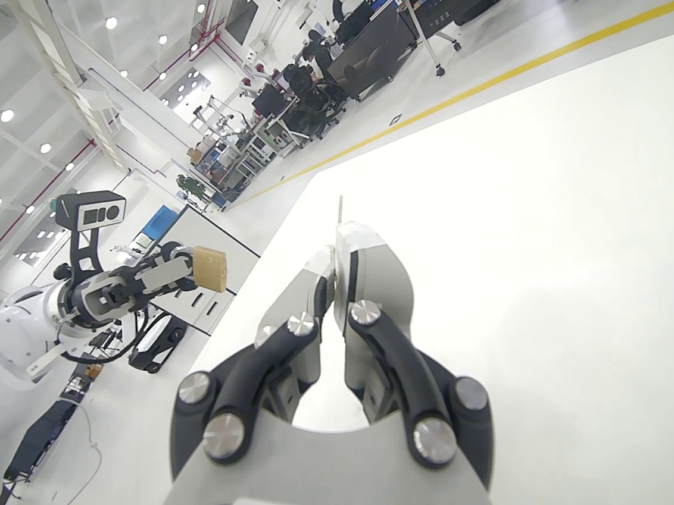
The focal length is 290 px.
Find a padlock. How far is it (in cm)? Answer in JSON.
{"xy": [209, 269], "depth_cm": 28.7}
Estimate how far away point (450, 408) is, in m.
0.067
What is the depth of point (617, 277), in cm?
15.3
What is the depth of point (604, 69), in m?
0.245
